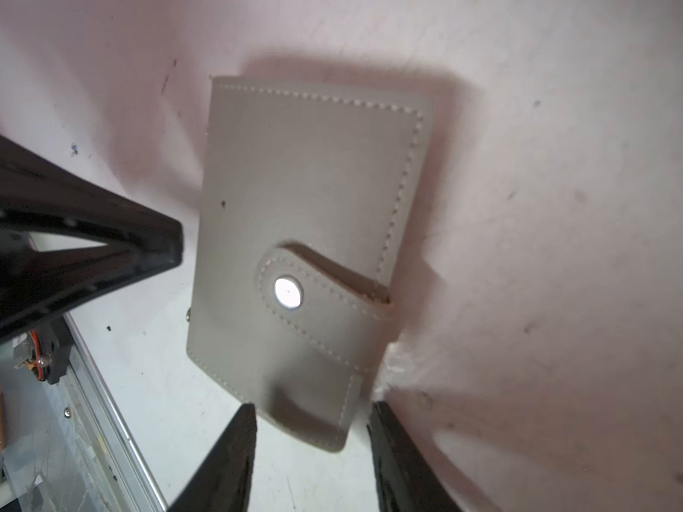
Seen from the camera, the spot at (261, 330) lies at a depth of 10.6 centimeters.
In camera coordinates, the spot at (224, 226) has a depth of 10.3 centimeters.
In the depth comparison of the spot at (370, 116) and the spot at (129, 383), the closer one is the spot at (370, 116).
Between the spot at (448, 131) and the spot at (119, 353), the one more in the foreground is the spot at (448, 131).
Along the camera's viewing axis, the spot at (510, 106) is 6.8 centimeters out.
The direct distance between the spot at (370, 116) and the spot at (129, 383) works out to 23.0 centimeters.
